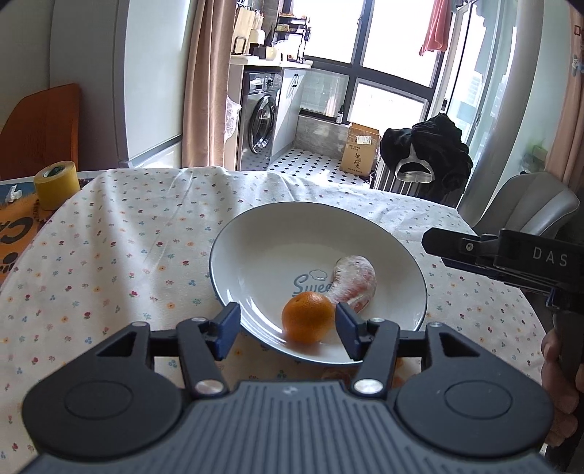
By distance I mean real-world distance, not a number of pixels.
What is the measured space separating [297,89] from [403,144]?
158.2 centimetres

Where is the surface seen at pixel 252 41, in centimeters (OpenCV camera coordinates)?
(-26.8, -149.2, 158.7)

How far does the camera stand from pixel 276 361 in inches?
7.96

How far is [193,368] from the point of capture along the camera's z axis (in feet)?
0.21

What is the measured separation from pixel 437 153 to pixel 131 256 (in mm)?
1167

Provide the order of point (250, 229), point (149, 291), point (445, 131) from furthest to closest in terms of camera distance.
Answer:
point (445, 131) > point (250, 229) > point (149, 291)

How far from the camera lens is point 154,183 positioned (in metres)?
0.39

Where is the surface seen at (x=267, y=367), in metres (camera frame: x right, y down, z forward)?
(-0.017, 0.098, 0.197)

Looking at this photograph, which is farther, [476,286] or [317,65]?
[317,65]

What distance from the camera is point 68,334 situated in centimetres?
17.1

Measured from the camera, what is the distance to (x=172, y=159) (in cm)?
102.3

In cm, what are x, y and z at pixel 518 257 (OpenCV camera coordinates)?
(11.3, 0.7, 9.8)

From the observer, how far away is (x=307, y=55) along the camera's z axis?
2.24 m

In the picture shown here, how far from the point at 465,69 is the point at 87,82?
2.32m

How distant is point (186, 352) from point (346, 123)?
283.3cm

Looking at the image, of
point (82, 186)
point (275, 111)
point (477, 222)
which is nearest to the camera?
point (82, 186)

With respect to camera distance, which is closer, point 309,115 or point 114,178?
point 114,178

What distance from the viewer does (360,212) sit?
1.352 ft

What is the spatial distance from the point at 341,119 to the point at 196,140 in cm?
188.3

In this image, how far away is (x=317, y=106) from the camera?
101.17 inches

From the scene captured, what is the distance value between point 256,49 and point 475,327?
2.04 metres

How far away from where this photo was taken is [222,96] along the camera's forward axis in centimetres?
107.8

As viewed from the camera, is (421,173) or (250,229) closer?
(250,229)
